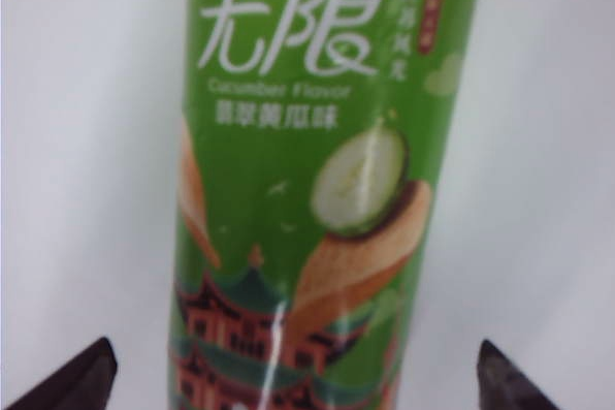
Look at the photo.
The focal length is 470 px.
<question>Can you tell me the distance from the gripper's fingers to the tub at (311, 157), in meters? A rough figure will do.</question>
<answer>~0.04 meters</answer>
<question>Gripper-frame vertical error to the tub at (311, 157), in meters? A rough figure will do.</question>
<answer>up: 0.04 meters</answer>
